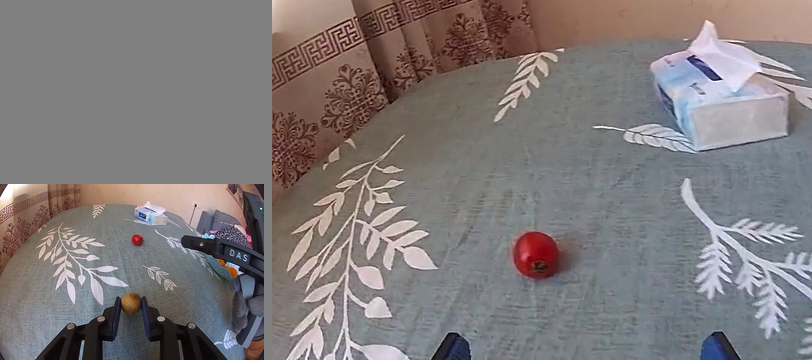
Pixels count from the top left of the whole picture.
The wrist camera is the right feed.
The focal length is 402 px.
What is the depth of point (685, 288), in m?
0.221
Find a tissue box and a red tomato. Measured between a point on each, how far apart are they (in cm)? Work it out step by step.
Tissue box: pixel (723, 104), depth: about 29.3 cm
Red tomato: pixel (536, 254), depth: about 23.9 cm
Difference in the image plane: about 18.2 cm
Depth difference = 29.3 - 23.9 = 5.4 cm
Straight-line distance = sqrt(difference in the image plane^2 + depth difference^2) = sqrt(18.2^2 + 5.4^2) = 19.0 cm
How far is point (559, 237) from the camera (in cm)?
27.5
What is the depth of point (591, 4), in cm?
101.2
